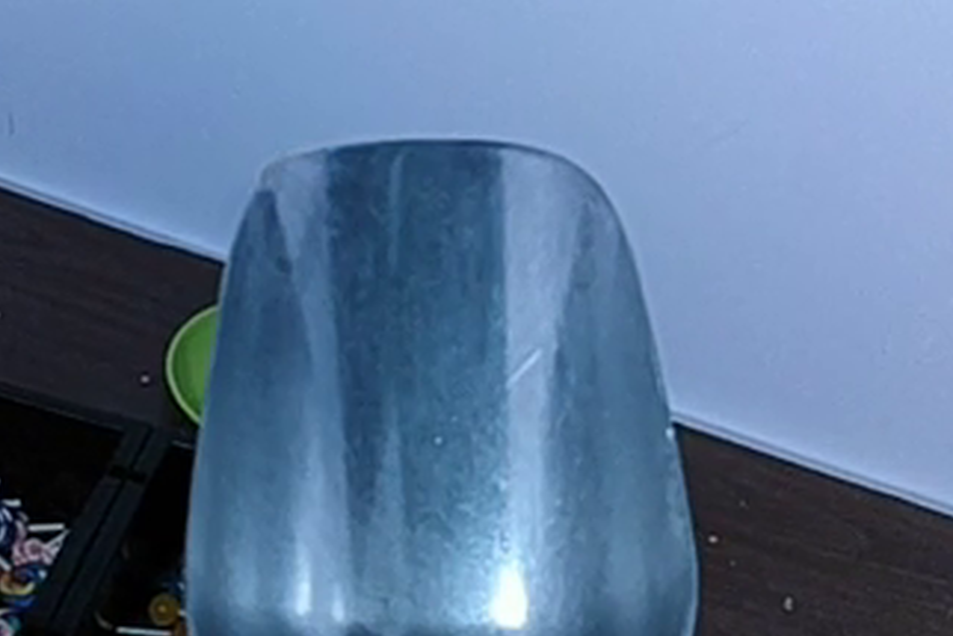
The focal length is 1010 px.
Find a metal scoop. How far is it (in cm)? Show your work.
Location: (448, 572)
Edges: (187, 587), (696, 587)
Size in pixels = 696 - 187 = 509 px
Real size ≈ 5.9 cm
Distance from the camera = focal length * real size / size in pixels = 1010 * 5.9 / 509 = 11.7 cm
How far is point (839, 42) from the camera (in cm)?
51.9
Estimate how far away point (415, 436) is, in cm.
13.7
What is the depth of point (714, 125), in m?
0.56
